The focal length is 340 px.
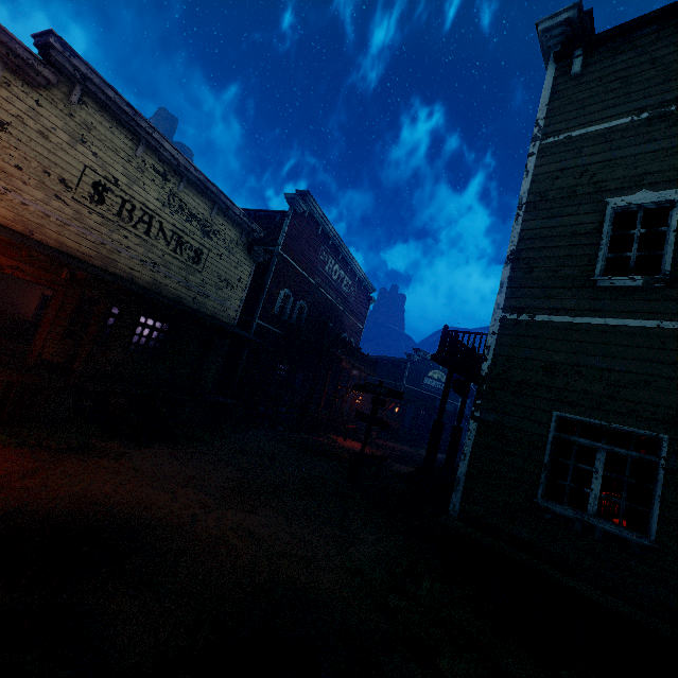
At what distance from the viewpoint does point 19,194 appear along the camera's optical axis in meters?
8.31

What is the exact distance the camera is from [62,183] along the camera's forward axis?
9.03m

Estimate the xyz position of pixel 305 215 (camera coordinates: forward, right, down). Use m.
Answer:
(19.87, -1.98, -7.20)

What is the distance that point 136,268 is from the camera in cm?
1130

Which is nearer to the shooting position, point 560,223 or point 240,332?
point 560,223

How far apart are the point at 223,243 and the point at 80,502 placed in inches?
452

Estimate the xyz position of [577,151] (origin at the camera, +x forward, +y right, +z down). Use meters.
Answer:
(6.83, 4.80, -3.77)

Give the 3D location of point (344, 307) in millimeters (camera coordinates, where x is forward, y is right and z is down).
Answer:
(27583, 433, -2585)

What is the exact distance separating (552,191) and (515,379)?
3949 mm

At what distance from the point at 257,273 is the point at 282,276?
145 centimetres

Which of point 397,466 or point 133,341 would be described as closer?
point 133,341

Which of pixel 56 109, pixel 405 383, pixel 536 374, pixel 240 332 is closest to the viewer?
pixel 536 374

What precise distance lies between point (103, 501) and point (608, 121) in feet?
37.2

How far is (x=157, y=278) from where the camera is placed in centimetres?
1206

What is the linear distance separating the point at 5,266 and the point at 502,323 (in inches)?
459

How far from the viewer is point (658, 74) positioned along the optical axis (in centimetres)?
629

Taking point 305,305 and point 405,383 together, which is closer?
point 305,305

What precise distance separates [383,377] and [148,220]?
27946 mm

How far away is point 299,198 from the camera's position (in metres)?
18.5

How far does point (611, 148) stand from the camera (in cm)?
643

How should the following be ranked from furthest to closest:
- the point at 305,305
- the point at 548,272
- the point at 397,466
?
1. the point at 305,305
2. the point at 397,466
3. the point at 548,272

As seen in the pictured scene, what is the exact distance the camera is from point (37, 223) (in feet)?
28.6

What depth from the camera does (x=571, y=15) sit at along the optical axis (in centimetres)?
744
